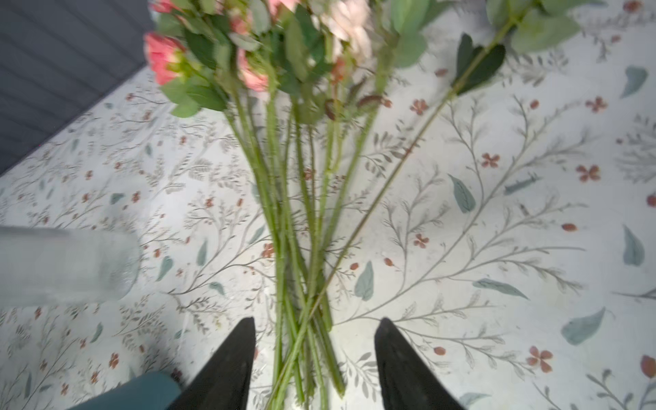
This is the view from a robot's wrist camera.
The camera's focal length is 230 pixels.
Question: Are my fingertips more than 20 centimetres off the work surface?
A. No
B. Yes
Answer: A. No

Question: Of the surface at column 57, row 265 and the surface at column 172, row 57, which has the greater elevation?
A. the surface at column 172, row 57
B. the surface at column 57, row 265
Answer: B. the surface at column 57, row 265

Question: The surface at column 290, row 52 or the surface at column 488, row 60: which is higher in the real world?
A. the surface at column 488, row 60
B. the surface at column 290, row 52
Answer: B. the surface at column 290, row 52

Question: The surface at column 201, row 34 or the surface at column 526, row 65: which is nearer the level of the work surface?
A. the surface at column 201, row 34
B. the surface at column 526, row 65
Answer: B. the surface at column 526, row 65

